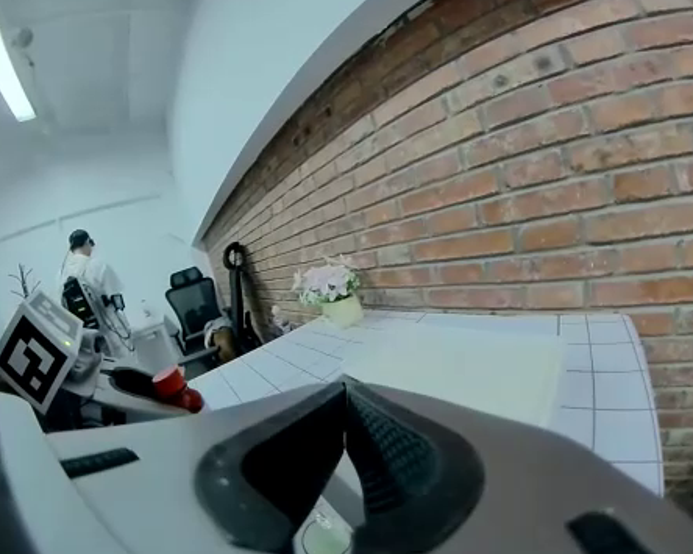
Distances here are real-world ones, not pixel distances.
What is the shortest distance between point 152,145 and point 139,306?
1974 mm

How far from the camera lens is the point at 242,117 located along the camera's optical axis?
2.399 ft

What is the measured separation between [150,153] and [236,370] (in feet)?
10.54

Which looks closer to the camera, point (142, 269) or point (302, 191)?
point (302, 191)

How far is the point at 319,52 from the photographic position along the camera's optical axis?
416mm

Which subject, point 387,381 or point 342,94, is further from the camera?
point 342,94

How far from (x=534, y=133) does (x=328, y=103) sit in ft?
1.82

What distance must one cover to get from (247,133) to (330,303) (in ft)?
2.21

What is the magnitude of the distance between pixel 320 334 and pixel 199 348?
6.040 feet

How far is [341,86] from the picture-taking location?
555 millimetres

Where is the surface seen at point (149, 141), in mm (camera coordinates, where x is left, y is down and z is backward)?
(2465, -1686, -2162)

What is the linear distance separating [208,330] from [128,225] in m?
1.97

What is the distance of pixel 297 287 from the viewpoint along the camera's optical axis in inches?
26.59

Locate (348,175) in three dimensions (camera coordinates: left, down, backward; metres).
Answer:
(-0.007, -0.293, -0.648)

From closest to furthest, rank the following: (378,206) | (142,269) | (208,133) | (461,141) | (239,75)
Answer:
(461,141) → (378,206) → (239,75) → (208,133) → (142,269)

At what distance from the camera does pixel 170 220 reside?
2.37 m

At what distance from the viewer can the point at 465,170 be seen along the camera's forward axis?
0.42 metres

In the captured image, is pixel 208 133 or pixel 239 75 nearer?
pixel 239 75

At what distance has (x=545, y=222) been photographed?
0.34 m

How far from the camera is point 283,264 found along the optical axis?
1110 millimetres

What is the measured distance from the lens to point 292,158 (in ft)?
2.66

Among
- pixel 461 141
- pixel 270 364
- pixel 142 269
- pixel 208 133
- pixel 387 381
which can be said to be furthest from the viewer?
pixel 142 269

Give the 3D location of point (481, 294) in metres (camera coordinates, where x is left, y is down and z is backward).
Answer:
(-0.295, 0.039, -0.477)
